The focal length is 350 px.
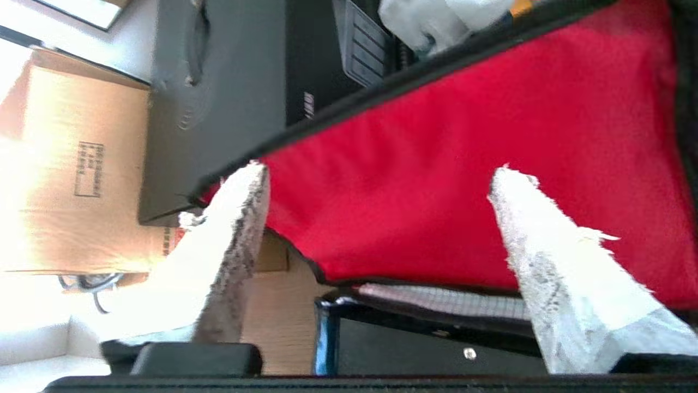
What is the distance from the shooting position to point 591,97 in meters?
0.152

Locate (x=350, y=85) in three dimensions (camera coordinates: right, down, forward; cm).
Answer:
(0.3, -11.0, 34.0)

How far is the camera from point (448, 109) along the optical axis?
0.176 metres

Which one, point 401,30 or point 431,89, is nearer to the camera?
point 431,89

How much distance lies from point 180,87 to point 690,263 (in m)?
0.455

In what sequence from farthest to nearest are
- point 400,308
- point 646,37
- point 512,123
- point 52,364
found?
point 52,364 > point 400,308 > point 512,123 > point 646,37

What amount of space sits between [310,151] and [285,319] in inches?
17.40

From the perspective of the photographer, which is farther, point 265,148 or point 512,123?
point 265,148

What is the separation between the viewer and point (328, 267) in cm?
36.0

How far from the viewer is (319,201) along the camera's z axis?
27.1 cm

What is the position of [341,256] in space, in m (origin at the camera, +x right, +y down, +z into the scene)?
(-0.006, 0.055, 0.332)

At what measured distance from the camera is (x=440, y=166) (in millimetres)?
201

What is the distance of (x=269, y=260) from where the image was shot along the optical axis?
0.569m

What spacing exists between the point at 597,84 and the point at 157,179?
41.1 cm

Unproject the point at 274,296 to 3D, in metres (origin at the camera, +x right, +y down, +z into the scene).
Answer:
(-0.130, 0.174, 0.618)

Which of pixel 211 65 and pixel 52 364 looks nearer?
pixel 211 65

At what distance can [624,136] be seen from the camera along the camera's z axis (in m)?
0.159

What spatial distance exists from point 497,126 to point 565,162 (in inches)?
1.56

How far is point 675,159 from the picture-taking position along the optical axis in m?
0.160

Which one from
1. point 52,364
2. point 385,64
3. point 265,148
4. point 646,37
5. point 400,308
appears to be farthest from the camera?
point 52,364

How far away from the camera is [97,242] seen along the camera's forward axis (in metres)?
0.387

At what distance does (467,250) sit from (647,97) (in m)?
0.135

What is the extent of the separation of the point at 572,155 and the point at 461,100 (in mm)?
62
